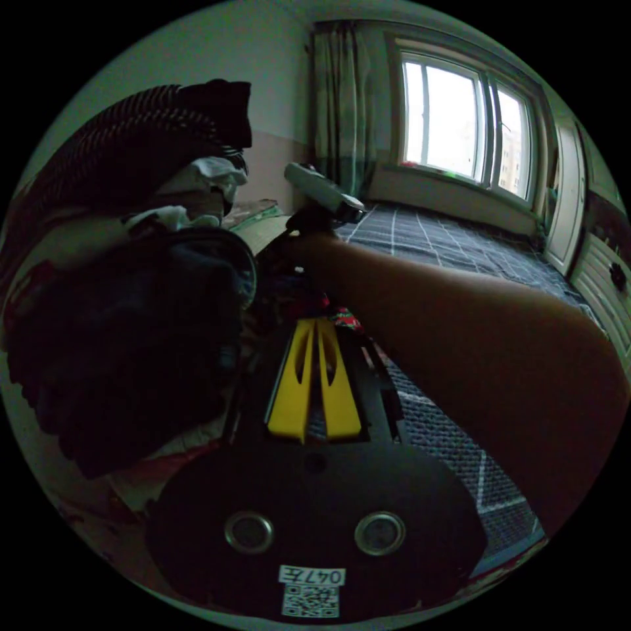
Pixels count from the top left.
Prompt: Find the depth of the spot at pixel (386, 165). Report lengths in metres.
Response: 1.321 m.

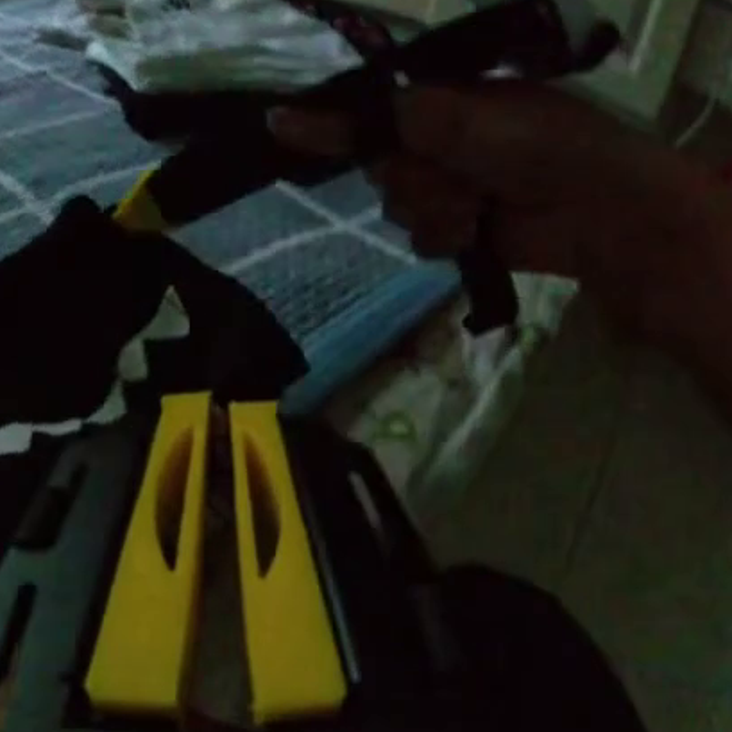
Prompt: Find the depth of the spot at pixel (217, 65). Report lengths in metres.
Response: 0.474 m.

